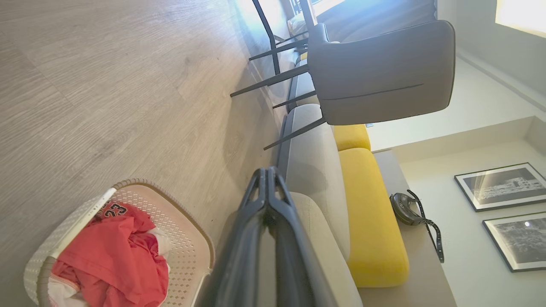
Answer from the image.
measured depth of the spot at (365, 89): 92.5 cm
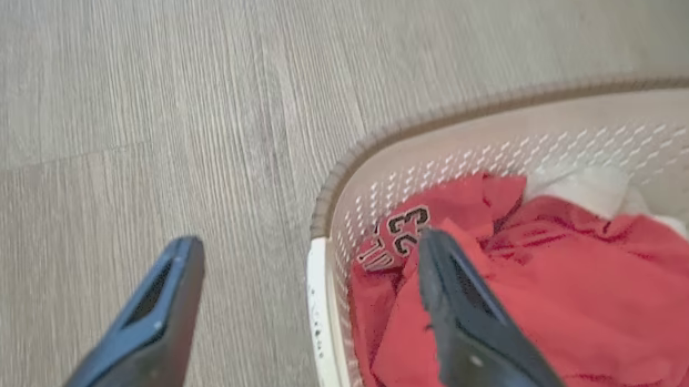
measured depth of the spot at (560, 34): 49.6 cm
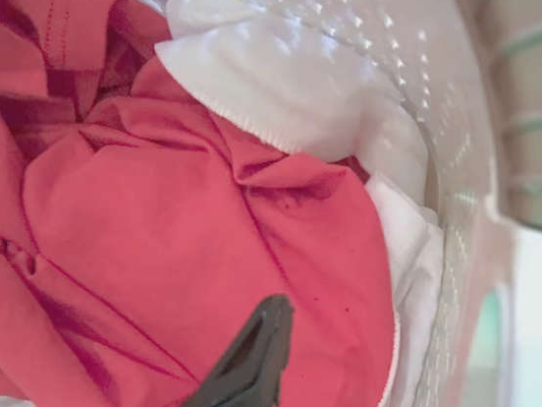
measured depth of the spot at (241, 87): 17.5 cm
